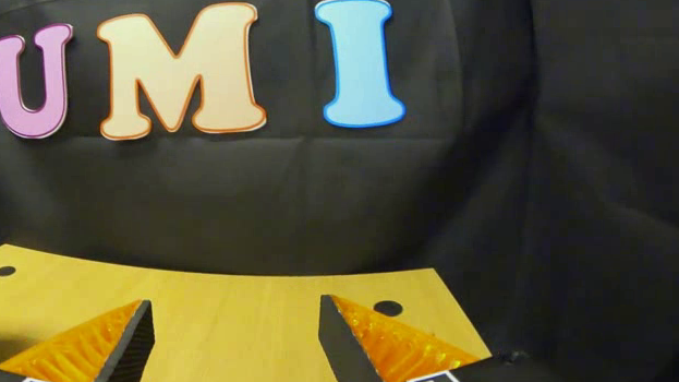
Question: Determine whether the spot at (472, 373) is located at a distance greater than 66 mm from the camera. (Y/N)
Answer: Y

Question: Determine whether the spot at (461, 71) is located at a distance greater than 900 mm from the camera. (Y/N)
Answer: N

Question: Determine whether the spot at (274, 291) is located at a distance greater than 1000 mm from the camera. (Y/N)
Answer: N

